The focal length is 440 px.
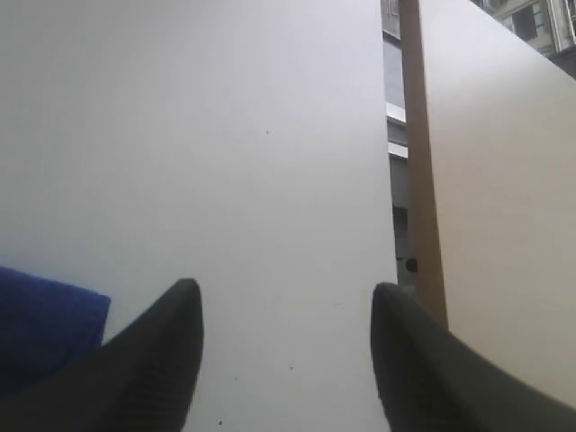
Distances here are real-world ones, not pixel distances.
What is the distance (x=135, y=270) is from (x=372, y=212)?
15.9cm

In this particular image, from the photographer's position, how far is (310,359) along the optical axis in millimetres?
242

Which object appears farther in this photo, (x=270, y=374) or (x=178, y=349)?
(x=270, y=374)

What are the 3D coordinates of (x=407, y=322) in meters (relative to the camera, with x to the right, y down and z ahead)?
(0.025, 0.026, 0.094)

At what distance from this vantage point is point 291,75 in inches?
10.82

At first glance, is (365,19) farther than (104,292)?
Yes

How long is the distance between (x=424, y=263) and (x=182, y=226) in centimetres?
23.5

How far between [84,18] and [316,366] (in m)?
0.208

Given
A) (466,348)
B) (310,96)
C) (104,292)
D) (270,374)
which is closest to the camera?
(466,348)

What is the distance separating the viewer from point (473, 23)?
47.2cm

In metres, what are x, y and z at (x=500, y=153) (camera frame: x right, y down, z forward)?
(0.216, -0.044, 0.452)

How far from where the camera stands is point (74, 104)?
0.634 ft

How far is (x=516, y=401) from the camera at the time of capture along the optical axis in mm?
67

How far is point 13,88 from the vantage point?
180 mm

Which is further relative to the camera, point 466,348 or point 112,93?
point 112,93

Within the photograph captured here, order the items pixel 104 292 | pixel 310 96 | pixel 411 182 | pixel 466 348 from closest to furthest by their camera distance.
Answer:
pixel 466 348
pixel 104 292
pixel 310 96
pixel 411 182

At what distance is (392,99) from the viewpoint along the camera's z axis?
333 mm

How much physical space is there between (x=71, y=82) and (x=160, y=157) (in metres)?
0.049

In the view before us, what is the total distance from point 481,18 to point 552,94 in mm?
165

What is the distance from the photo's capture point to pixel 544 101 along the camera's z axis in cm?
55.0

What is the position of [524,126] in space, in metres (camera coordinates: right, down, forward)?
(0.265, -0.079, 0.499)

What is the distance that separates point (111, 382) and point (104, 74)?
0.168 metres

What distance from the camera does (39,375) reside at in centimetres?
16.3
